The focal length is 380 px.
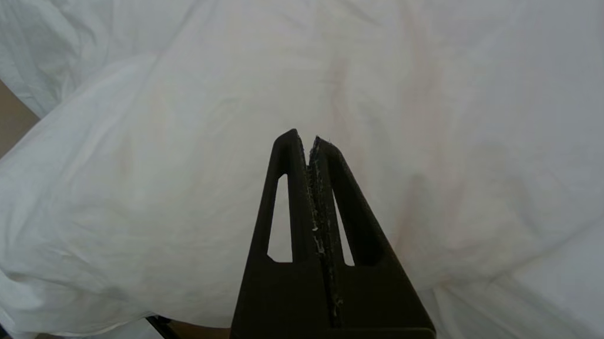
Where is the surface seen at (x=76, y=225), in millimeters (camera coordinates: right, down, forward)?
(-167, 41, 271)

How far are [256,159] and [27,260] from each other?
20.1 centimetres

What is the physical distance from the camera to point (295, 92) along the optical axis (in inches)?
10.31

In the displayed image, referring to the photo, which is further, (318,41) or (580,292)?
(580,292)

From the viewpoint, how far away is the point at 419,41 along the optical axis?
0.860ft

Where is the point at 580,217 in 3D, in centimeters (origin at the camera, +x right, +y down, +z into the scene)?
(20.3, 3.5, 28.9)

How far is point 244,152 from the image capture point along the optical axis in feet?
0.859

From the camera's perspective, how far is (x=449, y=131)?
0.272m

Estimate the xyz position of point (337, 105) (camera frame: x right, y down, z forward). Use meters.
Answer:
(0.024, -0.044, 0.265)

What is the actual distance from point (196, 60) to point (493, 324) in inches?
13.38

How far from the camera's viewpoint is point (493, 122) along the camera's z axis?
0.888ft

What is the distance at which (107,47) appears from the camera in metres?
0.459

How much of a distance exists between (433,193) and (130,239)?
8.76 inches

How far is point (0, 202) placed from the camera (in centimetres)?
29.5

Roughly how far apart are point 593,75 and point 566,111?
0.028 meters

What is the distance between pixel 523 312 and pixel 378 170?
0.181m

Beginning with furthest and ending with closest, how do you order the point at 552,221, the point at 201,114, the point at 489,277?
the point at 489,277, the point at 552,221, the point at 201,114

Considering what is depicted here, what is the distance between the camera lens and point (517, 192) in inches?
11.14

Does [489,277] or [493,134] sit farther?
[489,277]

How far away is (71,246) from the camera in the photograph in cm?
27.7

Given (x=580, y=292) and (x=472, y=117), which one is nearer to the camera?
(x=472, y=117)

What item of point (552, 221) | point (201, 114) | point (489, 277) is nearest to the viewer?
point (201, 114)

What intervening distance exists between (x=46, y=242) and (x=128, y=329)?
1.330 feet
